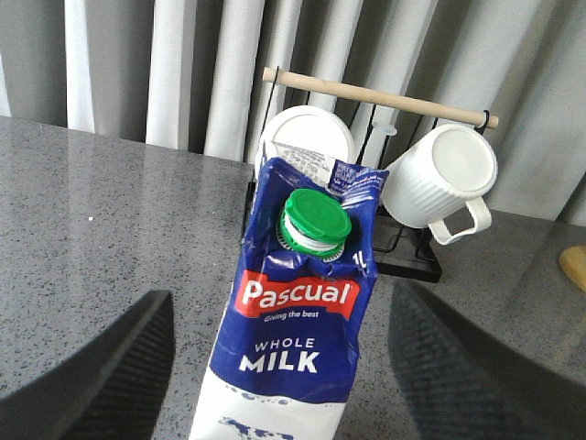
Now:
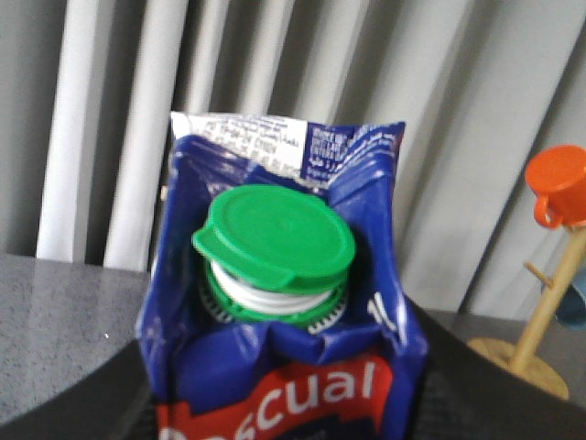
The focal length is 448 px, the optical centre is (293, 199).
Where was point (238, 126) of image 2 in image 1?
moved
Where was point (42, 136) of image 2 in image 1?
[148, 24]
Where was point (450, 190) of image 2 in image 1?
[566, 86]
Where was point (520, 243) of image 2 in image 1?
out of view
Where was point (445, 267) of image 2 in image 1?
[548, 172]
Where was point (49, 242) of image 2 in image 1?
[157, 130]
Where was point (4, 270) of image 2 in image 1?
[121, 152]
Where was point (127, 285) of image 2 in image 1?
[227, 172]
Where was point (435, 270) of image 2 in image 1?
[536, 175]
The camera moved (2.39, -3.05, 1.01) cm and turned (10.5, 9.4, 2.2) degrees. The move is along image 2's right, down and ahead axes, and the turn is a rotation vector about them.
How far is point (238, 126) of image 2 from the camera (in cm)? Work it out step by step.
In image 1: it moved, so can't triangulate
Depth by eye ≈ 11.2 cm
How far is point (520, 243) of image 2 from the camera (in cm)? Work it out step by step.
In image 1: out of view, so can't triangulate
Depth by eye ≈ 72.6 cm
